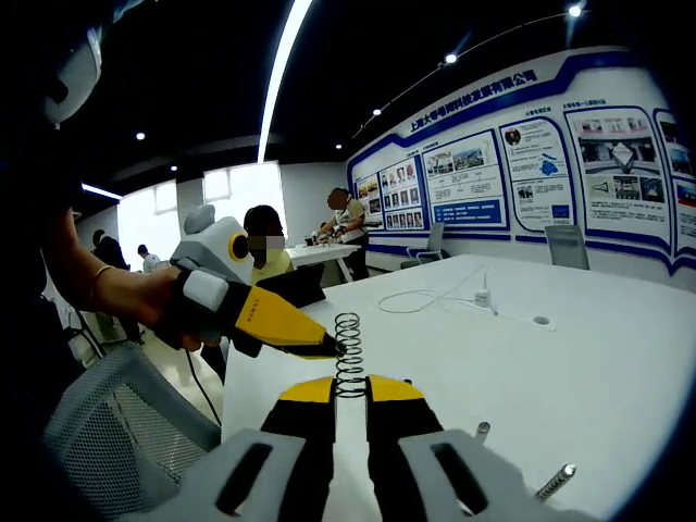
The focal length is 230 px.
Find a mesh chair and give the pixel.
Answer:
(120,436)

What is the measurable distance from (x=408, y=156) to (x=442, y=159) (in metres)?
0.687

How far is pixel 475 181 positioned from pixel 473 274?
1886mm

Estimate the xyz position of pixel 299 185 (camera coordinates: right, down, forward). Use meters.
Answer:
(-1.157, -1.846, 4.695)

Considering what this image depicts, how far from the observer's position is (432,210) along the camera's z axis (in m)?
2.883

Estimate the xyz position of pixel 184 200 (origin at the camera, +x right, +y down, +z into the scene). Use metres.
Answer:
(-3.518, -1.443, 3.688)

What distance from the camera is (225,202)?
4076mm

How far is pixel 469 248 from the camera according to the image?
2.460 m

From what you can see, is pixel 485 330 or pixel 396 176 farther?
pixel 396 176

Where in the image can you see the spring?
[349, 347]

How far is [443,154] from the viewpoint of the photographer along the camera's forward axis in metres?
2.425

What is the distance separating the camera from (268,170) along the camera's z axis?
14.307 ft

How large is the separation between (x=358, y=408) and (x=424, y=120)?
3.292 metres

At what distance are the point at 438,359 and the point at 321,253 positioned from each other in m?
2.024

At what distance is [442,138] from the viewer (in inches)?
92.72

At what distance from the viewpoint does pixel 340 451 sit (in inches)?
7.47

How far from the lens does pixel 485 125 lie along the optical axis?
5.728 feet

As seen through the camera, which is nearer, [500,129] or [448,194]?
[500,129]

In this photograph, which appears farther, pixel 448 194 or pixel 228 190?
pixel 228 190
